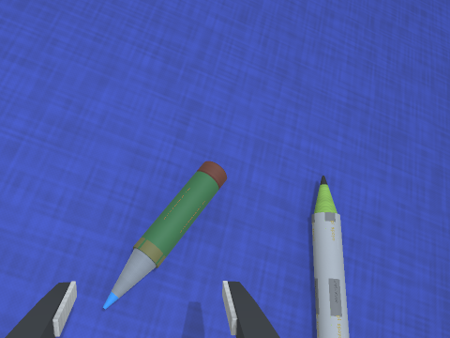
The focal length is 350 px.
- the marker at column 169, row 227 distance (gripper tips): 4.7cm
- the spot at column 398, row 103 L-R distance from jaws: right 20.1cm
- wrist cam up-down from the tool axis to the spot at column 398, row 103: up 6.5cm
- gripper nearer the marker at column 328, row 268 vs the spot at column 447, row 49: the marker at column 328, row 268
